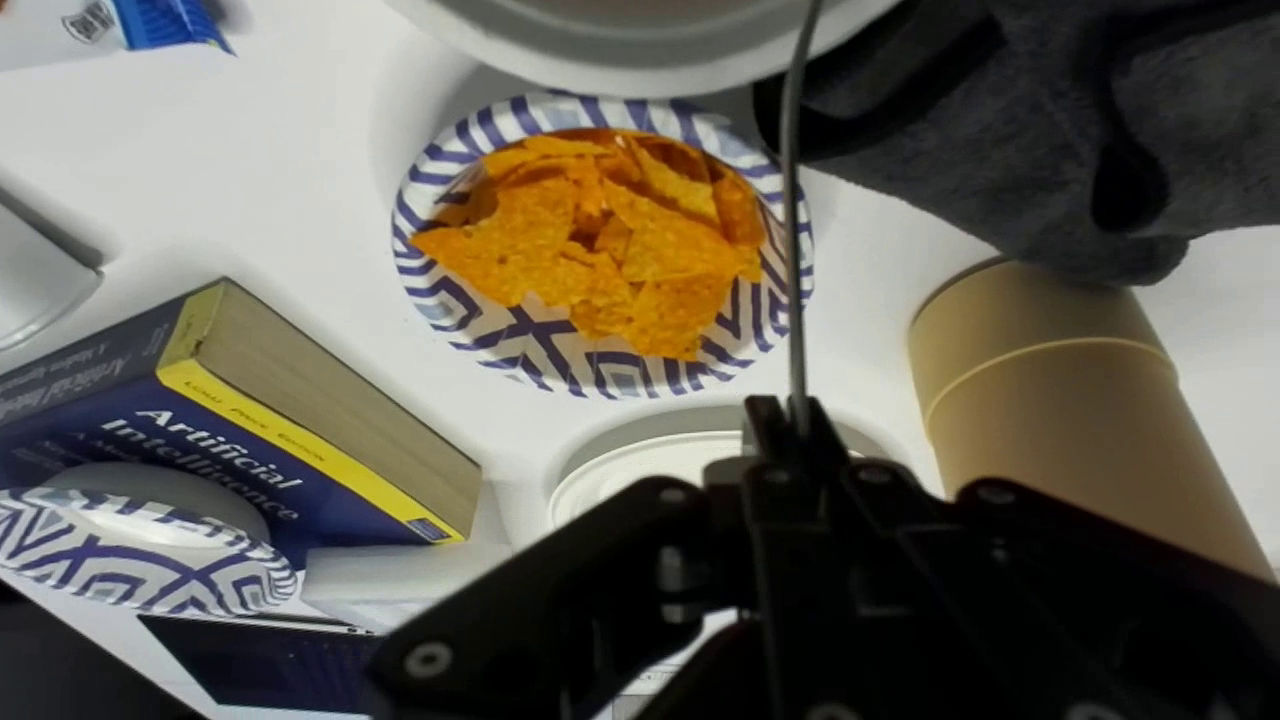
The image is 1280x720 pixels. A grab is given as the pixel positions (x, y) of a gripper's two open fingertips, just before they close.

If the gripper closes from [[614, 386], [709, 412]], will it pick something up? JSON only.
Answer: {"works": false, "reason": "finger_hits_object"}

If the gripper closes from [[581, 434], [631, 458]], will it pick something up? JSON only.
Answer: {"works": true}

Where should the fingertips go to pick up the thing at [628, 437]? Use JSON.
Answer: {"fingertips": [[612, 489], [644, 411]]}

